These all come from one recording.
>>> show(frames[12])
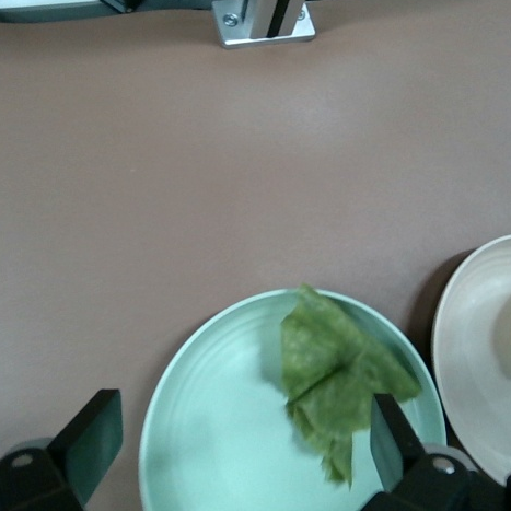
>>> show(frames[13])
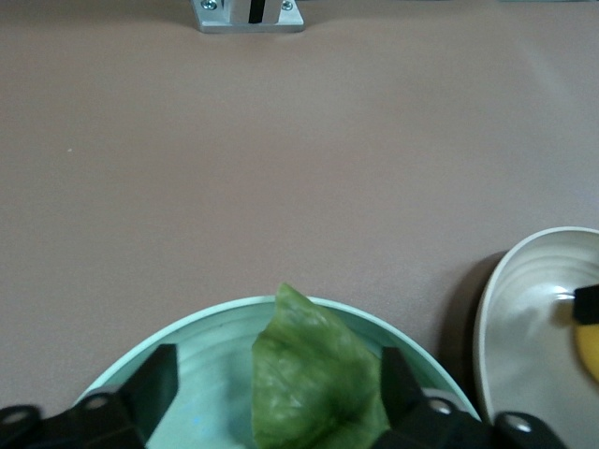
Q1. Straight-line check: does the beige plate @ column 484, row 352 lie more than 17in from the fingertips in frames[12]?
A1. no

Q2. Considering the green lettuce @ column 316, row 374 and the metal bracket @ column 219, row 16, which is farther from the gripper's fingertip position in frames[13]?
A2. the metal bracket

